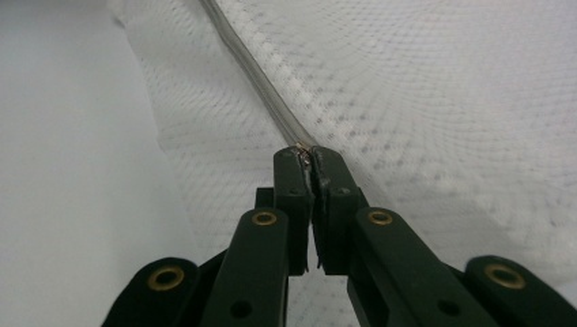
Depth reading at the spot at (34, 149)? Reply in plain English.
Relative to the camera, the spot at (34, 149) sits at a depth of 18.8 cm.
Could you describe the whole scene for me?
A black two-fingered gripper with brass-colored rings reaches in from the bottom of the view, its tips meeting the end of a narrow gray strip. The strip runs up and to the left along a white, mesh-like fabric. A plain pale surface is visible on the left.
Depth reading at the spot at (429, 97)? Reply in plain English.
Measured from the camera, the spot at (429, 97) is 17.4 cm away.
Would the spot at (56, 262) be more than 40 cm from the camera in this shot? Yes or no?
no
Tell me if the zipper at (251, 64) is beyond 30 cm from the camera. Yes or no?
no
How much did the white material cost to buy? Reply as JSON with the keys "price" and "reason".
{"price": null, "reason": "The photo shows no price tag or receipt, so the cost can't be told."}
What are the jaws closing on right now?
The tips of the jaws are at the near end of a thin gray strip.
